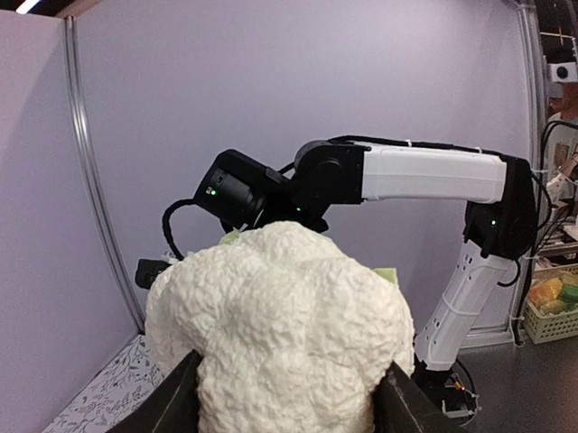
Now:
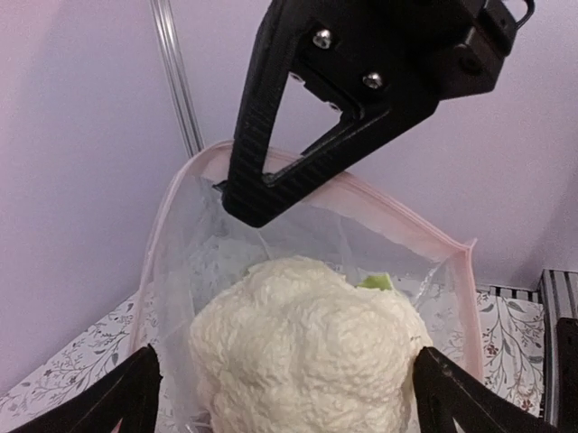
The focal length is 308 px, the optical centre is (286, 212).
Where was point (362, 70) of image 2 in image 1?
moved
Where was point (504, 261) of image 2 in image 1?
hidden
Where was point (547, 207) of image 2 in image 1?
hidden
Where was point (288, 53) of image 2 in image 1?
moved
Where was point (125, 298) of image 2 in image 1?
[77, 392]
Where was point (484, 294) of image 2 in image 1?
hidden
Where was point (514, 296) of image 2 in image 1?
hidden
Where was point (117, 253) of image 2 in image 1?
[67, 356]
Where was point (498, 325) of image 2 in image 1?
hidden
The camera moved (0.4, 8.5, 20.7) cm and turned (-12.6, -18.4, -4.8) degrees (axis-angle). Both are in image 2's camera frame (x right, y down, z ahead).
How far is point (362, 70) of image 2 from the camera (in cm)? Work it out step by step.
In image 1: it moved, so can't triangulate
Depth ≈ 8.8 cm
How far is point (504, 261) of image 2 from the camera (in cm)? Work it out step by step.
In image 1: hidden, so can't triangulate
Depth ≈ 42.7 cm
